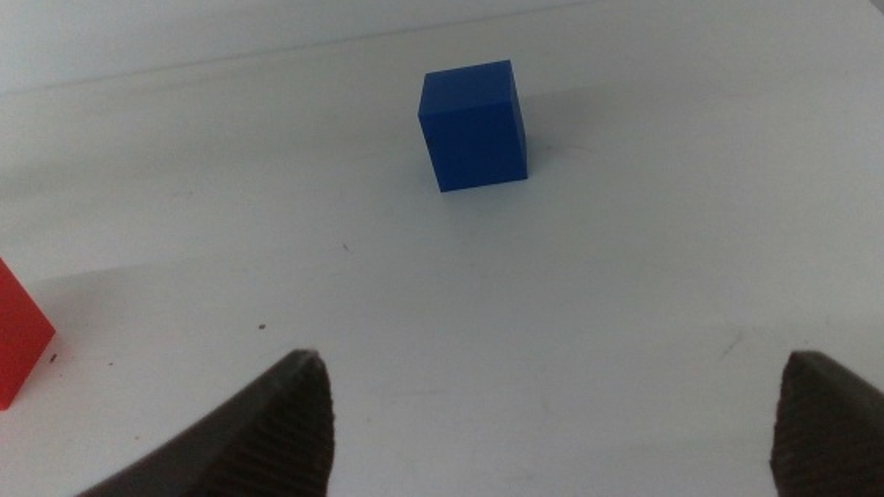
The Euclidean distance from the gripper fingertips to the blue cube seen at column 477, row 126 is 291mm.
With respect to the fingers, the red cube seen at column 15, row 336 is located on the left.
